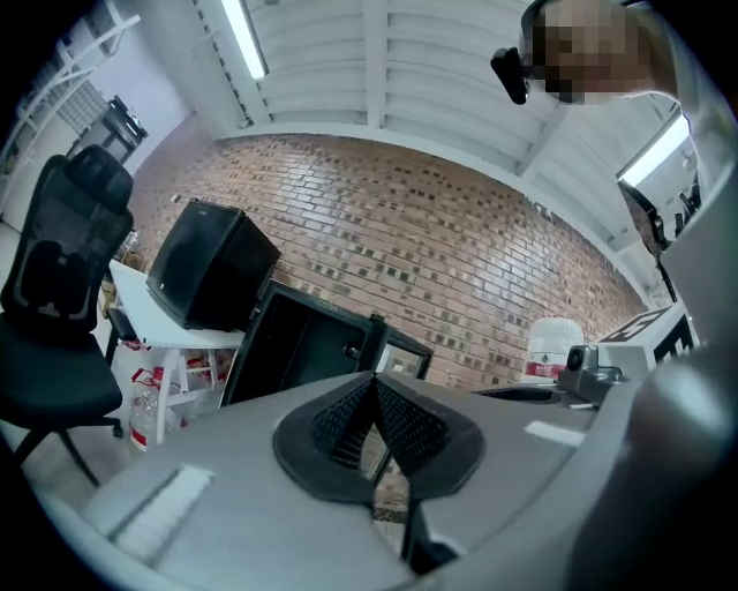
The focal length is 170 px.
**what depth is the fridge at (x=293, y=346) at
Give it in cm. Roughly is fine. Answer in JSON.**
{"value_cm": 69}

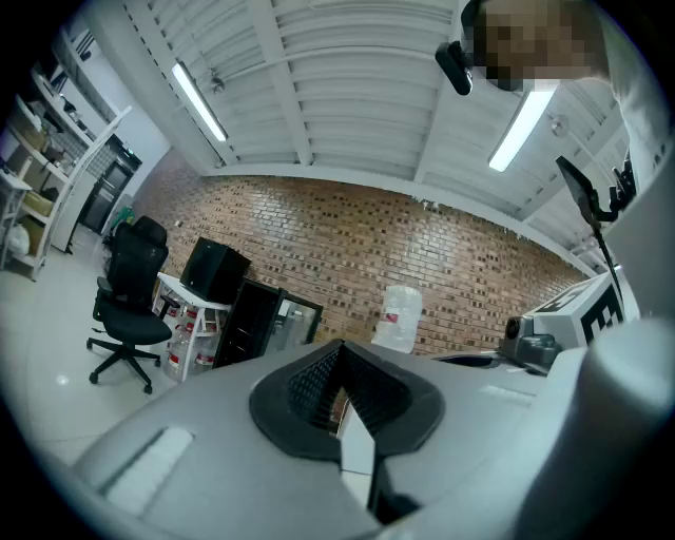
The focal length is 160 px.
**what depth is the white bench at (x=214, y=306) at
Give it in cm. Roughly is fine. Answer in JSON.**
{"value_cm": 99}

